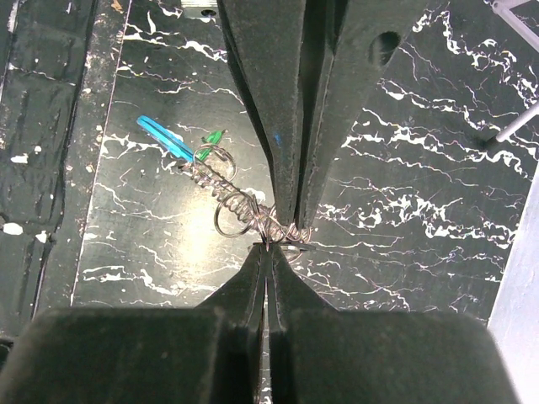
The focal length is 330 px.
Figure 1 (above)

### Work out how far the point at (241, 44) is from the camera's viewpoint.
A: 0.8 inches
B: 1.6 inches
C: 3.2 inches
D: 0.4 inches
C

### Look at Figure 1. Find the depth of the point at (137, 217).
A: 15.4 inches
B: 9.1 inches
A

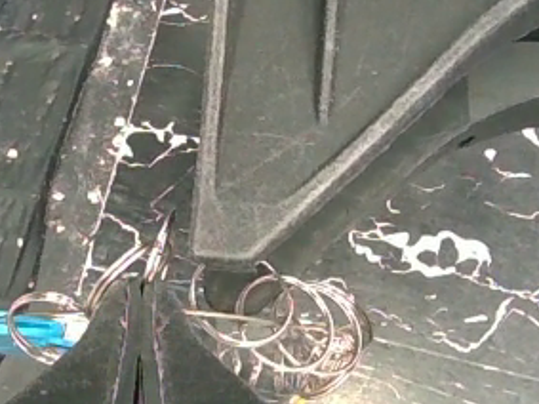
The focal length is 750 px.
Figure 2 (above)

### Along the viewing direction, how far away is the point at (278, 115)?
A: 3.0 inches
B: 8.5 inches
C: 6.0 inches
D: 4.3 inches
C

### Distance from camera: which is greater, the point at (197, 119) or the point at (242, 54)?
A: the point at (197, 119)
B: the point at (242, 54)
A

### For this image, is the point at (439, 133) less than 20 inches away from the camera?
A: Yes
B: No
A

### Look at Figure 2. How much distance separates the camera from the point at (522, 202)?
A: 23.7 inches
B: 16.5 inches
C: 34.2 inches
B

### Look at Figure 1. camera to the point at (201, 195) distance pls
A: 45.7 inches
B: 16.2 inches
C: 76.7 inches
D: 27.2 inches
B

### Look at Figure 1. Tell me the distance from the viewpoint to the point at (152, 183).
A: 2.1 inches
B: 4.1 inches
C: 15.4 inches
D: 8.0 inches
C

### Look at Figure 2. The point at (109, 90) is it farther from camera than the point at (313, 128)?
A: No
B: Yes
B

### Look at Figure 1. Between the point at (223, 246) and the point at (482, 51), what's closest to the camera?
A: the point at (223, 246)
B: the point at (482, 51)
A

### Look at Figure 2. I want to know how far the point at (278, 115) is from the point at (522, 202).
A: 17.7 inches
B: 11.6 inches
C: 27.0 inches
B

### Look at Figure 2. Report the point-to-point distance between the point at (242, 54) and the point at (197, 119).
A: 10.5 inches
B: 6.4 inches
A

